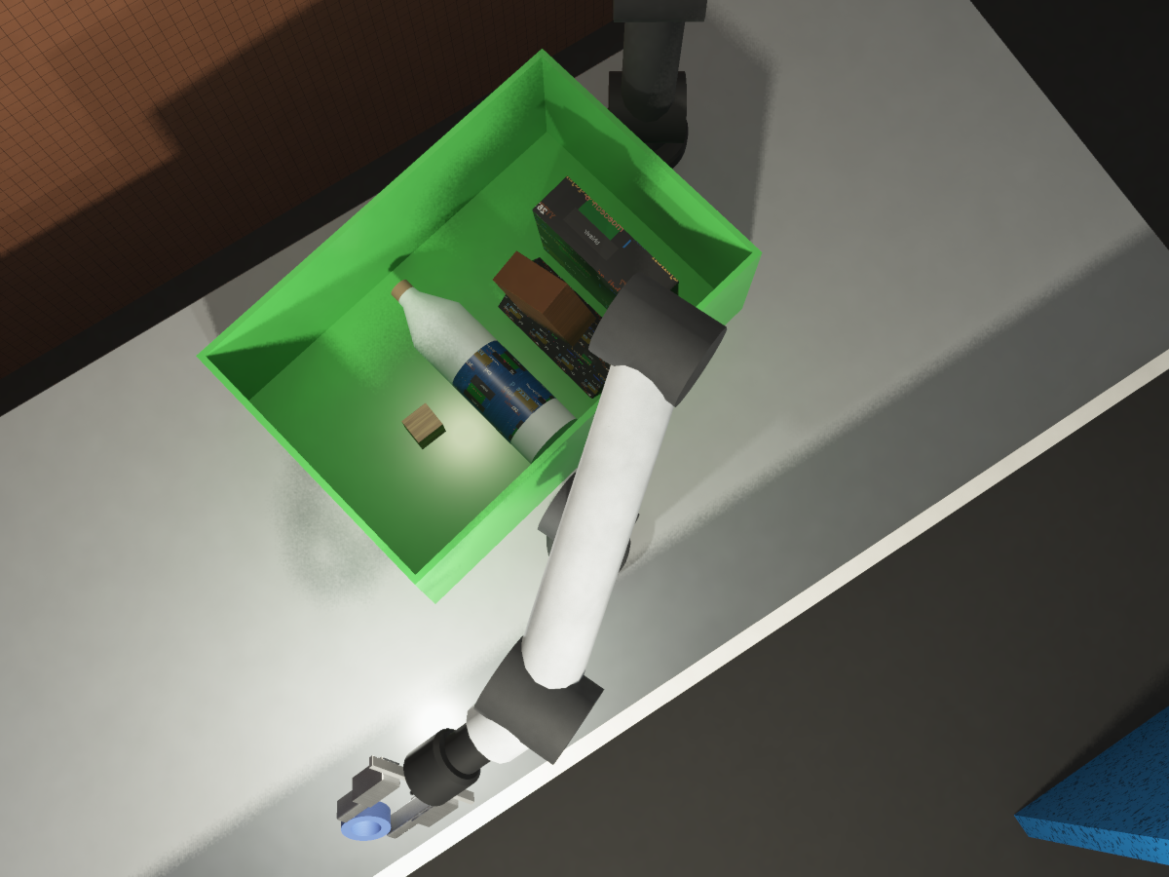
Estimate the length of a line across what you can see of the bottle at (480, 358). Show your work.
True size ≈ 8.6 cm
Endpoints: (453, 386), (498, 341)
Size in pixels = √((498 - 453)² + (386 - 341)²) = 64 px
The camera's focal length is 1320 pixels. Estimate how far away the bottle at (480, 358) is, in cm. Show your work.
Depth = focal length × true size / size in pixels = 1320 × 8.6 / 64 = 177.4 cm
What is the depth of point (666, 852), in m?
2.32
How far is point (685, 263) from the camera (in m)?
1.90
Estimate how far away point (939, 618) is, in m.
2.42
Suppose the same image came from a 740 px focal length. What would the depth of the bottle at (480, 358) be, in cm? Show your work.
Depth = focal length × true size / size in pixels = 740 × 8.6 / 64 = 99.4 cm
